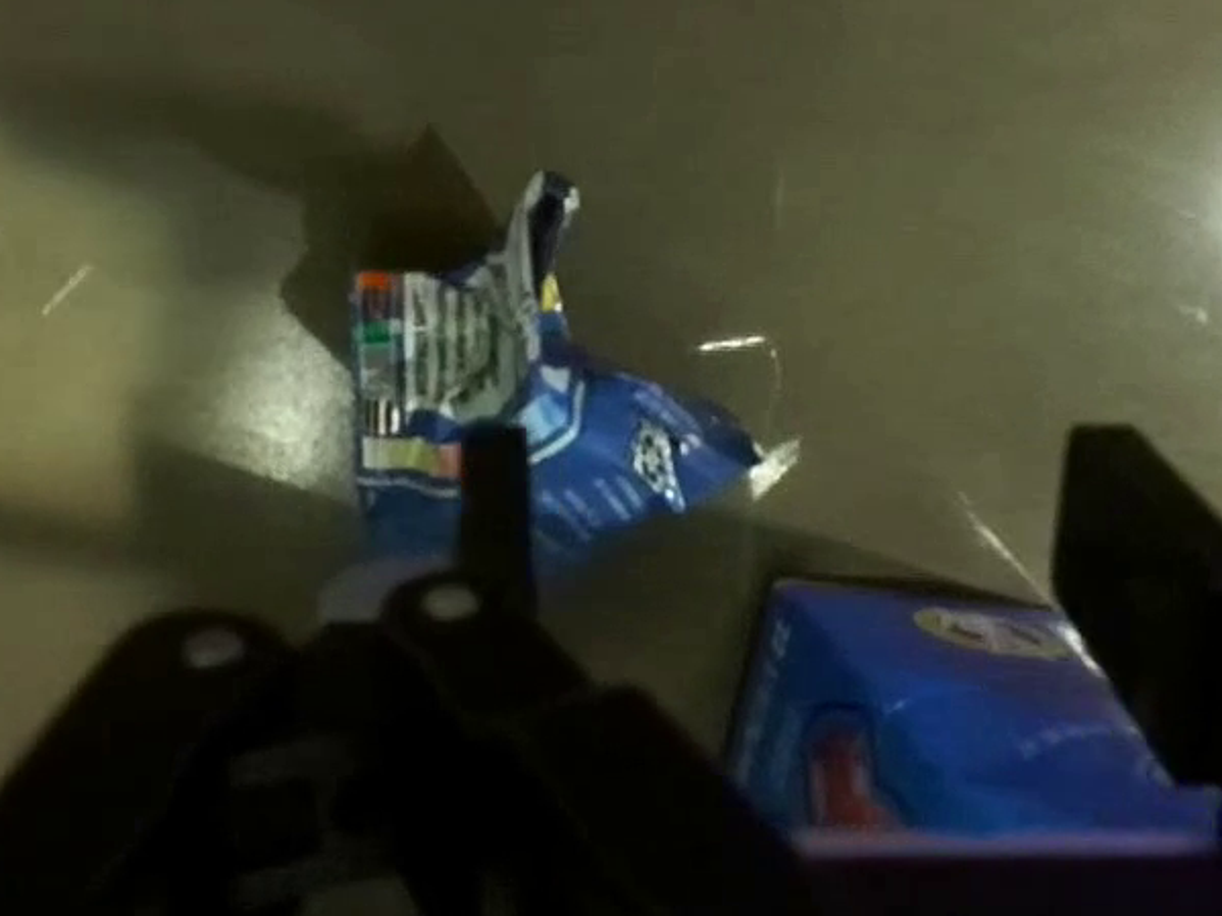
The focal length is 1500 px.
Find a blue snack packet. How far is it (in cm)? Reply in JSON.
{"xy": [468, 353], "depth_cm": 24.0}
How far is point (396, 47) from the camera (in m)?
0.248
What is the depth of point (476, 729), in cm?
10.2
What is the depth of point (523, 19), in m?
0.249
